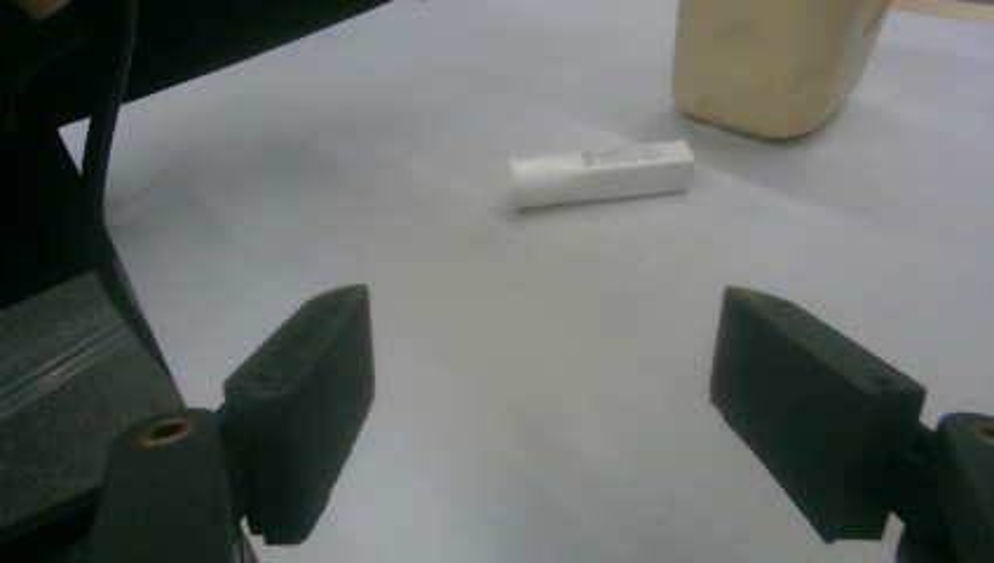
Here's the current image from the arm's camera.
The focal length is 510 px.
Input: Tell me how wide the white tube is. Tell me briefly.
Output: Best guess: 2.3 centimeters.
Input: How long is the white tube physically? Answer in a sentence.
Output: I'd say 8.6 centimeters.
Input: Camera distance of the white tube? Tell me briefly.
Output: Looks like 24.5 centimeters.
